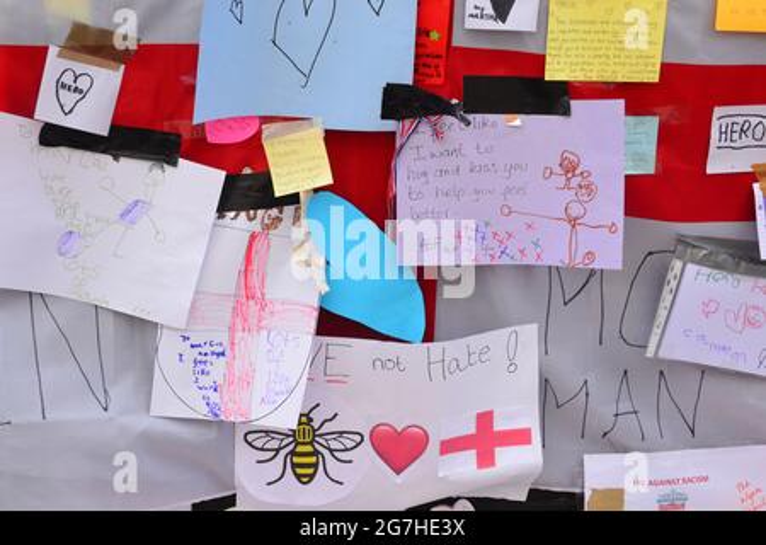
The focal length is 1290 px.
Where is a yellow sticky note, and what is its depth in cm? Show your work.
Pixel: (297, 157)
Edges: (283, 123), (308, 189)
Apparent span = sqrt((308 - 283)^2 + (189 - 123)^2) = 71 px
Real span: about 9.0 cm
Distance from the camera = focal length * real span / apparent span = 1290 * 9.0 / 71 = 163.5 cm
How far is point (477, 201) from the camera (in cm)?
165.3
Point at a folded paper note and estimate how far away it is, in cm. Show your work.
Pixel: (400, 424)
Edges: (237, 469), (537, 390)
Apparent span = sqrt((537 - 237)^2 + (469 - 390)^2) = 310 px
Real span: about 40.8 cm
Distance from the camera = focal length * real span / apparent span = 1290 * 40.8 / 310 = 169.8 cm
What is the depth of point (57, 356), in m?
1.698
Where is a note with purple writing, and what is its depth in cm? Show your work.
Pixel: (516, 189)
Edges: (397, 198), (623, 181)
Apparent span = sqrt((623 - 397)^2 + (198 - 181)^2) = 227 px
Real span: about 28.9 cm
Distance from the camera = focal length * real span / apparent span = 1290 * 28.9 / 227 = 164.2 cm
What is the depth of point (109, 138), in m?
1.652
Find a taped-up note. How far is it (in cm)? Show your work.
Pixel: (84, 80)
Edges: (65, 125), (104, 29)
Apparent span = sqrt((104 - 65)^2 + (125 - 29)^2) = 104 px
Real span: about 13.0 cm
Distance from the camera = focal length * real span / apparent span = 1290 * 13.0 / 104 = 161.2 cm
